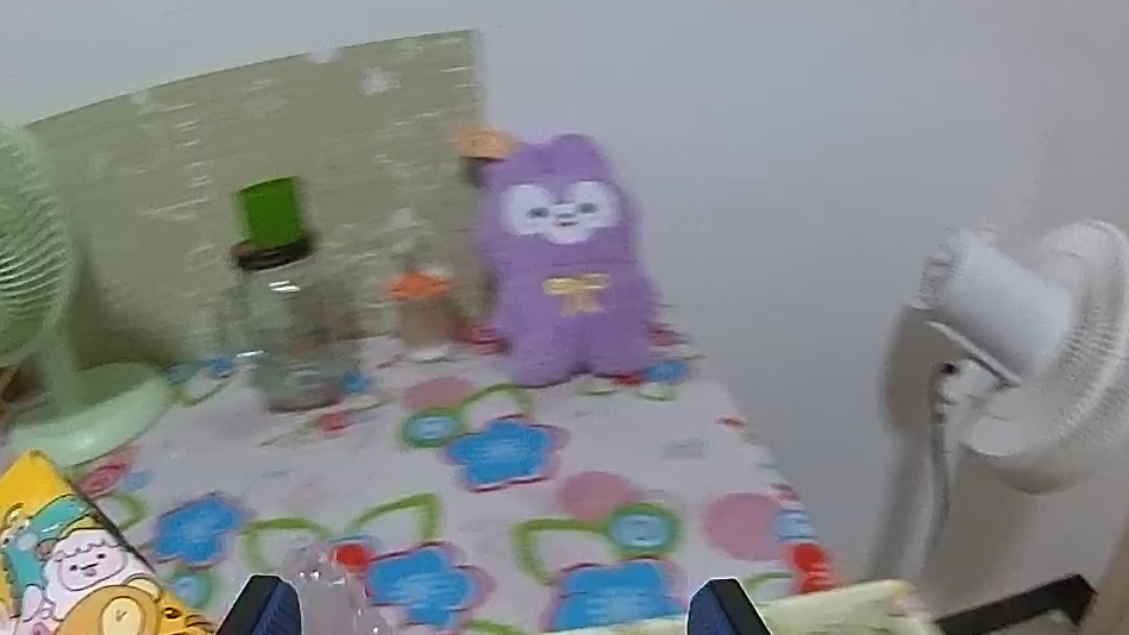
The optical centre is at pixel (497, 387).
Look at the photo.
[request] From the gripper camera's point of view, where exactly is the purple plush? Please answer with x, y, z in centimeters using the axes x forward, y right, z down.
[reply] (56.5, 6.3, -8.0)
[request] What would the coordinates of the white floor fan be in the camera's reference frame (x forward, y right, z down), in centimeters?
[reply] (53.3, 53.7, -7.3)
